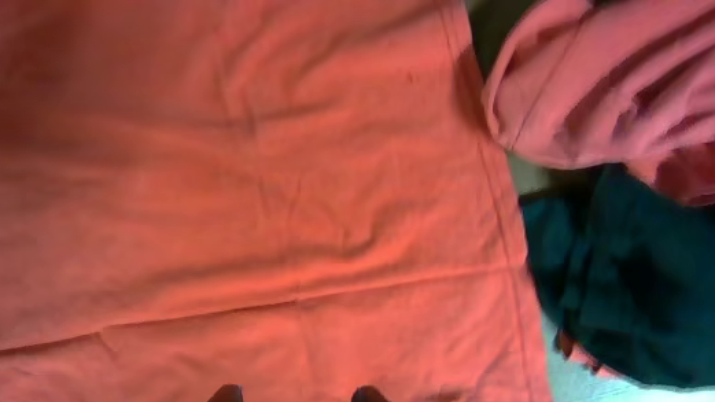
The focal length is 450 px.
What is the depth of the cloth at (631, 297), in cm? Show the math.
Actual span ≈ 12.2 cm
Endpoints: (631, 176), (631, 376)
Span in the image = 376 − 176 = 200 px
Distance = focal length × actual span ÷ span in the image = 450 × 12.2 ÷ 200 = 27.4 cm
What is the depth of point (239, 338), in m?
0.359
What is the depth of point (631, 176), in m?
0.259
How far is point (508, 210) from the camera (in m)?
0.304
